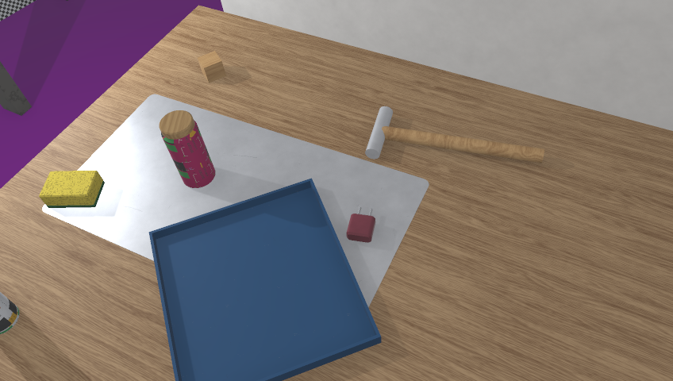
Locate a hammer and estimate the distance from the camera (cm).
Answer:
[444,141], 99.5 cm

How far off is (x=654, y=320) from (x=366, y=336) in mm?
404

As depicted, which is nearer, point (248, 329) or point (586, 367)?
point (586, 367)

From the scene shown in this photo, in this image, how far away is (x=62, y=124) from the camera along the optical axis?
2.457 metres

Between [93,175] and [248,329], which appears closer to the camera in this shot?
[248,329]

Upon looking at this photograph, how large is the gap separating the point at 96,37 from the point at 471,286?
102.74 inches

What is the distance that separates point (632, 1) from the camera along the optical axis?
952mm

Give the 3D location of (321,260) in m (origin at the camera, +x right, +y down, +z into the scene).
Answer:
(-0.023, 0.111, 0.887)

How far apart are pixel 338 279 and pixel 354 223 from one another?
0.095m

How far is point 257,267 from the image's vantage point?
88.9cm

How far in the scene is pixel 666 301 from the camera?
2.631 ft

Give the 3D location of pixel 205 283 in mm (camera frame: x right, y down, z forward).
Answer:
(-204, 146, 879)

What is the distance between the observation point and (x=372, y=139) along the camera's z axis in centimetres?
100.8

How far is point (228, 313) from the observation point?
0.844 m

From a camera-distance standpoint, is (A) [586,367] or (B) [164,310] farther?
(B) [164,310]

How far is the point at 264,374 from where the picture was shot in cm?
78.2

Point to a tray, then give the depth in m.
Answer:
(259, 290), 0.864 m

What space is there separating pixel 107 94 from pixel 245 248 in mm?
524

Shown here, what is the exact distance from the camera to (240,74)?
1190 mm
